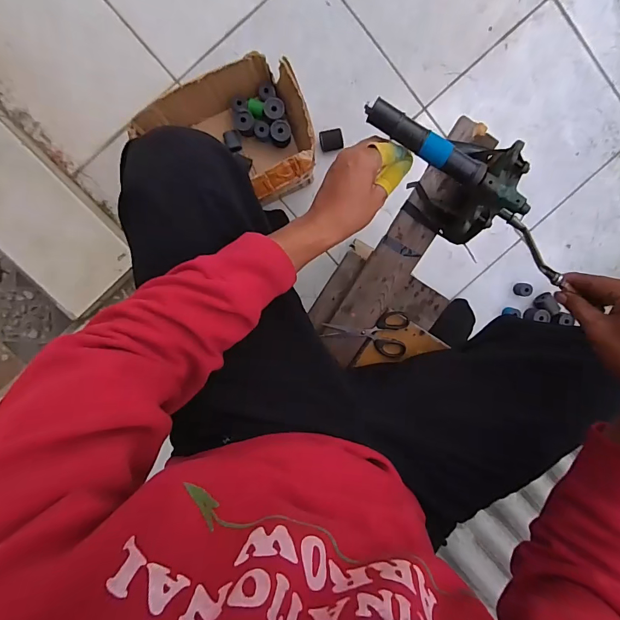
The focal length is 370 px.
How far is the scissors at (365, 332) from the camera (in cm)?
61.9
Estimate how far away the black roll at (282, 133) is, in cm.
83.3
